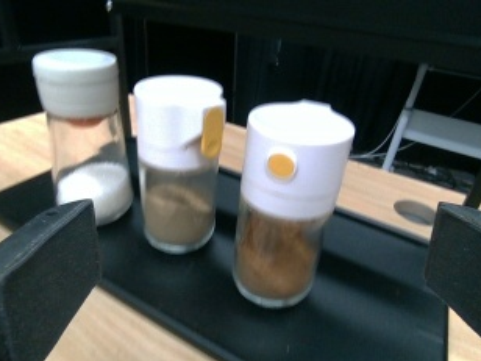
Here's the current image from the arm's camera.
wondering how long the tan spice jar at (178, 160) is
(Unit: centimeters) 13.7 cm
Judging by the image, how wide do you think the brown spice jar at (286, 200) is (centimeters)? 5.4 cm
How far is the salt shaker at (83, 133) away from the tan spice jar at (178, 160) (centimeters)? 8.4 cm
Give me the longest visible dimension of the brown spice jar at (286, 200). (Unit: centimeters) 13.7 cm
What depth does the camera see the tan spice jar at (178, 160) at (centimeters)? 22.4 cm
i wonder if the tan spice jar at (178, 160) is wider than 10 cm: no
